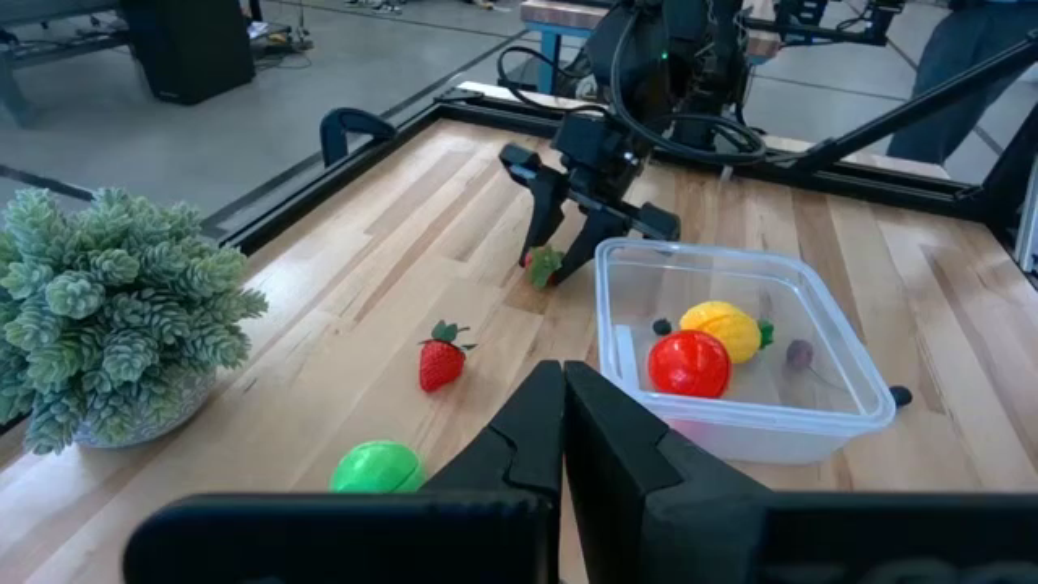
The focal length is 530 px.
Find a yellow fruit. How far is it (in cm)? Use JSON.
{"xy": [716, 317], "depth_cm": 38.6}
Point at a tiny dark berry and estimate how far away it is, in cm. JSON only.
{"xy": [798, 351], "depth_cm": 38.8}
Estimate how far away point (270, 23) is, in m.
3.985
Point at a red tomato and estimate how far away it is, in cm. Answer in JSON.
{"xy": [690, 364], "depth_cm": 34.4}
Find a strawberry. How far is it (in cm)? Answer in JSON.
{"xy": [441, 365], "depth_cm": 36.5}
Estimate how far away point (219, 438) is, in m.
0.327
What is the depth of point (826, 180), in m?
0.662
